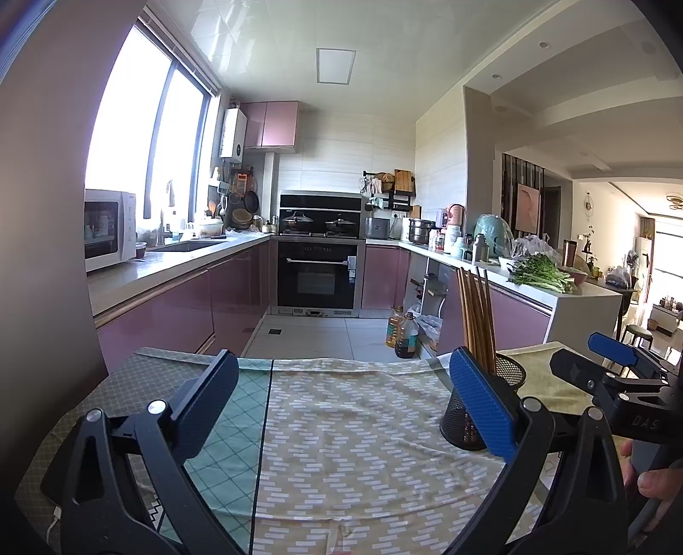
the spot at (294,229) camera distance: 259.0 centimeters
distant one of the spot at (392,203), the spot at (238,483): The spot at (392,203)
estimated depth of the spot at (231,417): 27.7 centimeters
the spot at (340,397) depth value: 35.0 centimeters
the spot at (441,194) depth: 225.2 centimeters
